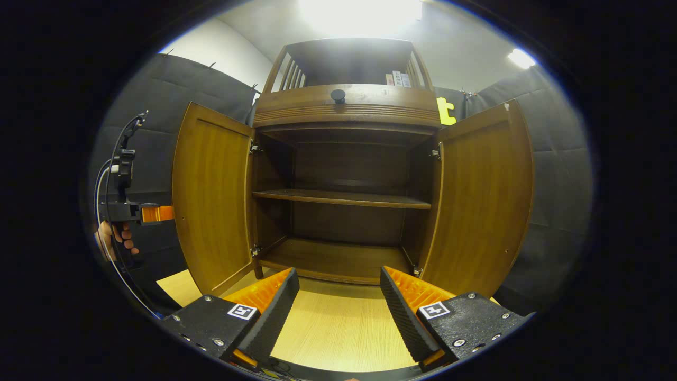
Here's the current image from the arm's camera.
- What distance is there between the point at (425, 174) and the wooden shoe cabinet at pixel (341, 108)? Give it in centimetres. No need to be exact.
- 33 centimetres.
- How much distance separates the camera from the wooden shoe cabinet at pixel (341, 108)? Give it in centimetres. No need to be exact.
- 39 centimetres.
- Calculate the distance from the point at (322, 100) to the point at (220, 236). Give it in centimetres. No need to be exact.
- 50 centimetres.
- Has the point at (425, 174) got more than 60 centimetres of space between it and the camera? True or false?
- False.
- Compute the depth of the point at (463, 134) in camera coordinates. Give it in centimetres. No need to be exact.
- 26 centimetres.
